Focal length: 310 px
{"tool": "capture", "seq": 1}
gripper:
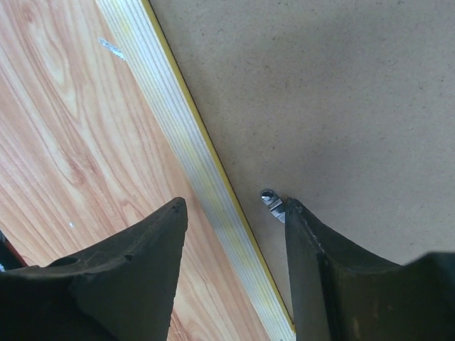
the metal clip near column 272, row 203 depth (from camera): 149 mm
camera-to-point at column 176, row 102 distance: 120 mm
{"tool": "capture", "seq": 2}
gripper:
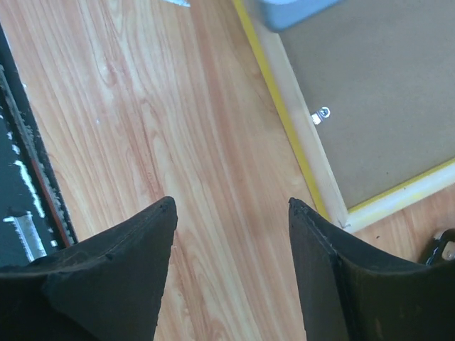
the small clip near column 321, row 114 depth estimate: 229 mm
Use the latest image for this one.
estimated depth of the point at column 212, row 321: 239 mm
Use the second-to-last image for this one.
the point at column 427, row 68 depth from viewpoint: 119 mm
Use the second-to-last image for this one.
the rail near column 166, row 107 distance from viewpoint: 121 mm
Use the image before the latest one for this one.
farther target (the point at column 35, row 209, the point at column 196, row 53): The point at column 35, row 209
